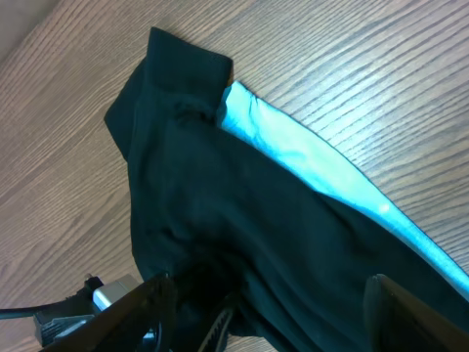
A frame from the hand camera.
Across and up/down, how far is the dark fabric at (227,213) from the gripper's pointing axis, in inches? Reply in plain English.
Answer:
The gripper should go 1.8 in to the left and 4.2 in down.
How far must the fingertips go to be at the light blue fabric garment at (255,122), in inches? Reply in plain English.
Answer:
Looks like 10.1 in.
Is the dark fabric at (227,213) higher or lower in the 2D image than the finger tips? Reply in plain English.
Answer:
In the 2D image, the dark fabric at (227,213) appears higher than the finger tips.
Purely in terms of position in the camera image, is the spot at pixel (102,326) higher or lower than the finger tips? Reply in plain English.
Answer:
The spot at pixel (102,326) is lower in the camera image.
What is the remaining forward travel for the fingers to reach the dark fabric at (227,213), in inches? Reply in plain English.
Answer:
8.6 in.
